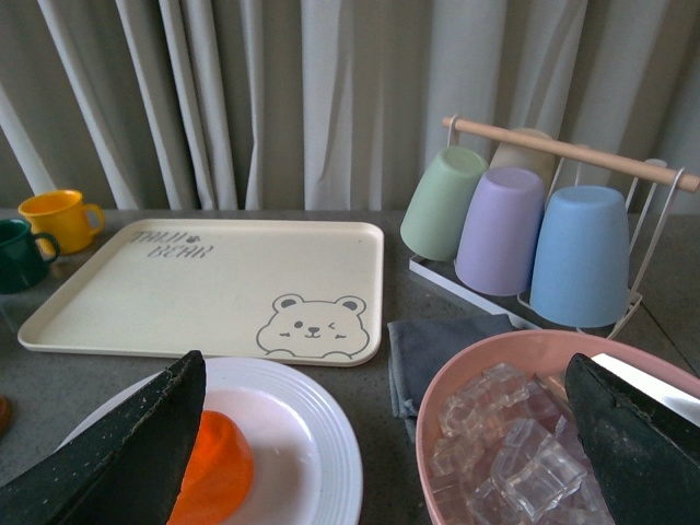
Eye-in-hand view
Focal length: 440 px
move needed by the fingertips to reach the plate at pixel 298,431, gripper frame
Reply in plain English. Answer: In the end effector's own frame, reaching the plate at pixel 298,431 takes a move of 4.7 cm left, 20.1 cm down and 14.5 cm forward.
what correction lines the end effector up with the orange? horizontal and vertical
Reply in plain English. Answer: The end effector points straight at the orange after shifting 9.1 cm left and 17.9 cm down.
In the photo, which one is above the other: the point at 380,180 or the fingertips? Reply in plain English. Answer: In the photo, the point at 380,180 is above the fingertips.
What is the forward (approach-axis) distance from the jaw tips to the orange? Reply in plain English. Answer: Moving straight along its axis, the tool tip reaches the level of the orange after 9.0 cm.
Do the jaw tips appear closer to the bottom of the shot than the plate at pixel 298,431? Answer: No.
